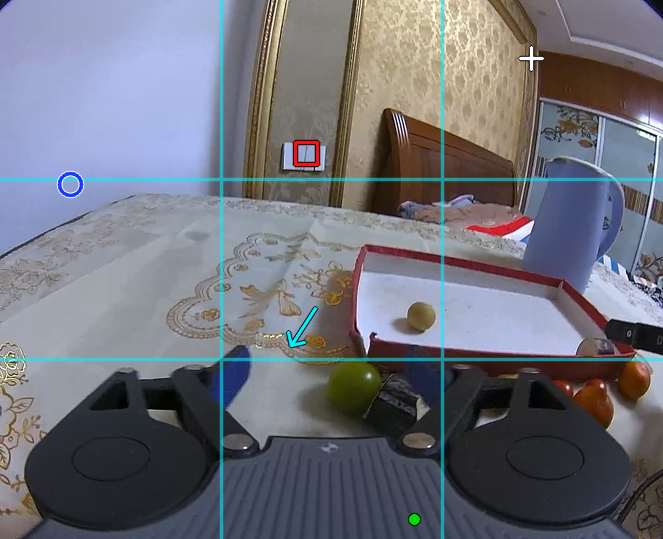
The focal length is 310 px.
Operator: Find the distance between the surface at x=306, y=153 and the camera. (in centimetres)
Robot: 100.9 cm
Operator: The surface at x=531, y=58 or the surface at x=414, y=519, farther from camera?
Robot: the surface at x=531, y=58
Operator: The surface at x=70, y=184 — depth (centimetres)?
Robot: 60.2 cm
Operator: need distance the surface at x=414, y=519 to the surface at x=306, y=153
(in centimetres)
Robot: 107.7 cm
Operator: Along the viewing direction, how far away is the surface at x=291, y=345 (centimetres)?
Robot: 24.2 cm
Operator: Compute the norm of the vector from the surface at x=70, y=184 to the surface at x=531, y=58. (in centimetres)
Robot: 365.5 cm
